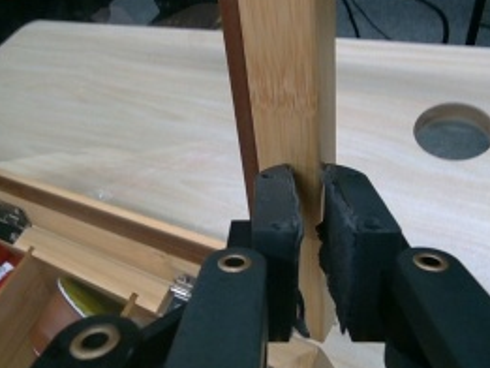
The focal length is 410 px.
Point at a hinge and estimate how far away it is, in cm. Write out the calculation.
Location: (4, 222)
Edge pixels: (0, 237), (12, 205)
Size in the image = √((12 − 0)² + (237 − 205)²) = 34 px
Actual size ≈ 1.8 cm
Depth = focal length × actual size / size in the image = 410 × 1.8 / 34 = 21.7 cm
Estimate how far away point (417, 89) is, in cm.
30.0
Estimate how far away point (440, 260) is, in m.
0.069
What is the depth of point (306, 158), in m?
0.087
